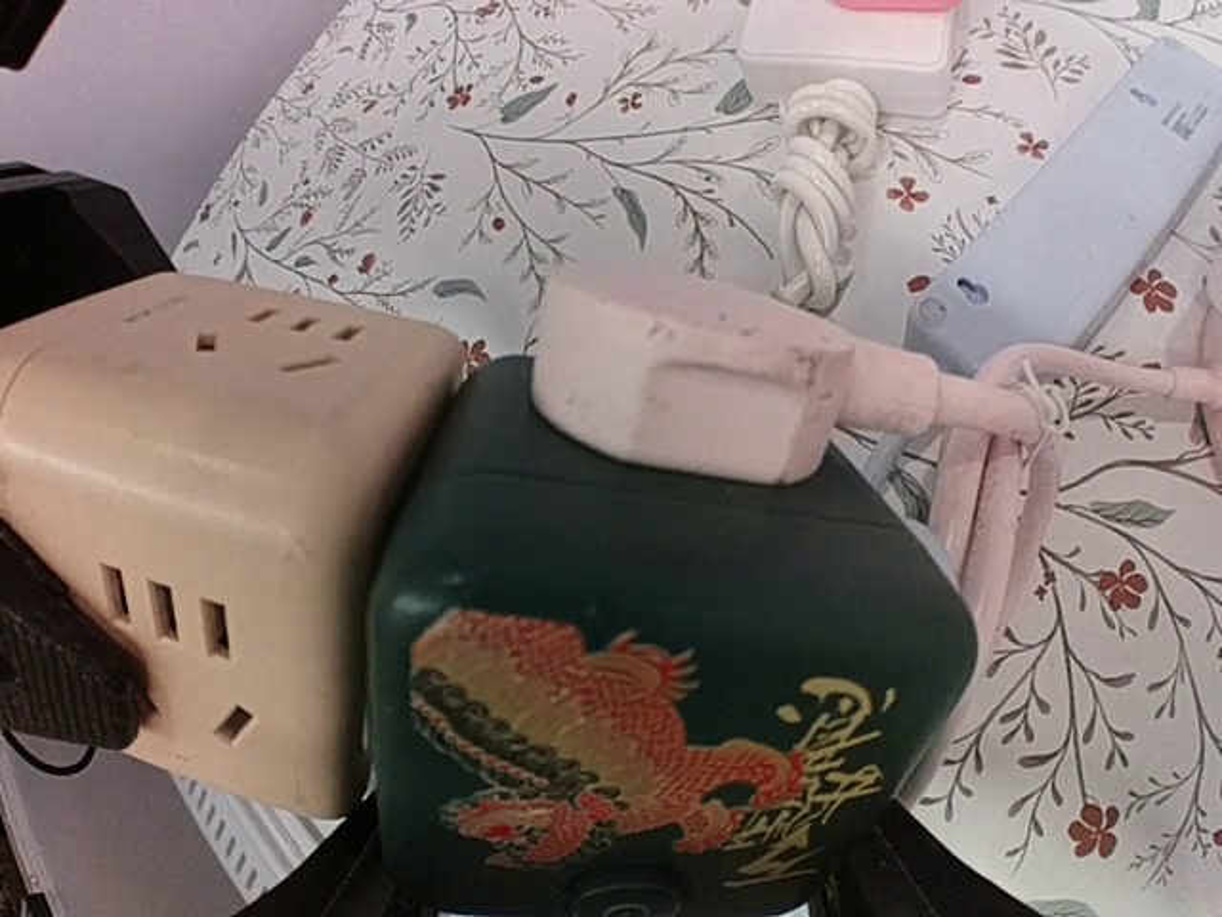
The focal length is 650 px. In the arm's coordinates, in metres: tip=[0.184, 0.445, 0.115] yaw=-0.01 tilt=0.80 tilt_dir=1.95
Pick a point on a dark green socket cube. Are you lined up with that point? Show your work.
Dark green socket cube: at (669, 652)
Where the gripper would land if lowered vertically: (621, 792)
Error right in the picture ≈ 0.024 m
Error up in the picture ≈ 0.023 m
Picture right, in the arm's axes = (cos(yaw), sin(yaw)) = (cos(-0.01), sin(-0.01)) = (1.000, -0.010)
Picture up, in the arm's axes = (-sin(yaw), cos(yaw)) = (0.010, 1.000)
Move = error right × picture right + error up × picture up = 0.024 × (1.000, -0.010) + 0.023 × (0.010, 1.000) = (0.024, 0.023) m
Goal = tip + move = (0.184, 0.445) + (0.024, 0.023) = (0.208, 0.468) m
Distance to move = √(0.024² + 0.023²) = 0.033 m
Lined up (within 0.02 m)? 0.033 ≥ 0.02, so no
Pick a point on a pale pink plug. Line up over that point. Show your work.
Pale pink plug: at (688, 373)
Where the gripper would land if lowered vertically: (621, 792)
Error right in the picture ≈ 0.025 m
Error up in the picture ≈ 0.048 m
Picture right, in the arm's axes = (cos(yaw), sin(yaw)) = (cos(-0.01), sin(-0.01)) = (1.000, -0.010)
Picture up, in the arm's axes = (-sin(yaw), cos(yaw)) = (0.010, 1.000)
Move = error right × picture right + error up × picture up = 0.025 × (1.000, -0.010) + 0.048 × (0.010, 1.000) = (0.025, 0.048) m
Goal = tip + move = (0.184, 0.445) + (0.025, 0.048) = (0.209, 0.493) m
Distance to move = √(0.025² + 0.048²) = 0.054 m
Lined up before moving (within 0.02 m)? 0.054 ≥ 0.02, so no
